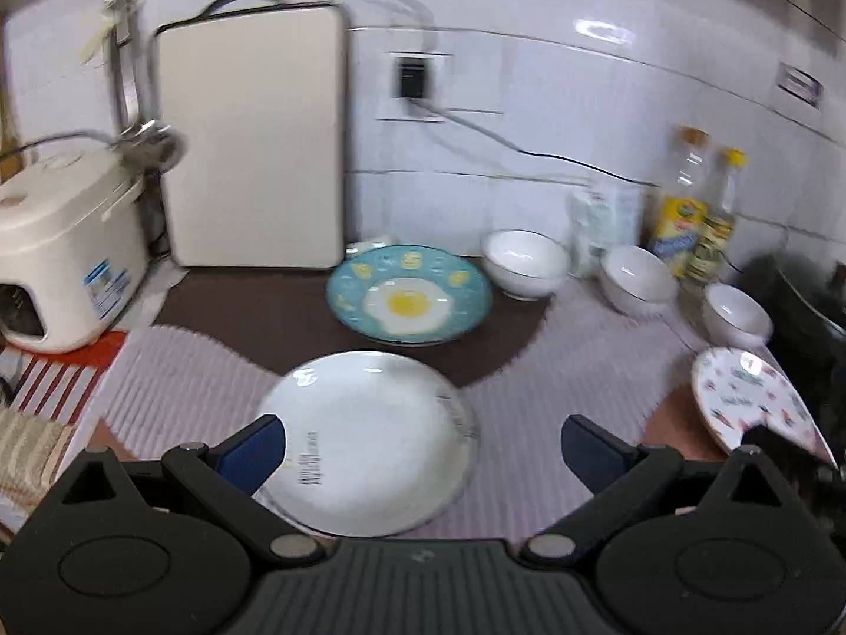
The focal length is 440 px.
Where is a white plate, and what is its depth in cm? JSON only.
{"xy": [380, 451], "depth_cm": 39.2}
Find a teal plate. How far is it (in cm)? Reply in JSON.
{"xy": [396, 294], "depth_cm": 57.5}
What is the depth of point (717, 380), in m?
0.467
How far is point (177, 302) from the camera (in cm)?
54.7
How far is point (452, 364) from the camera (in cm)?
48.7
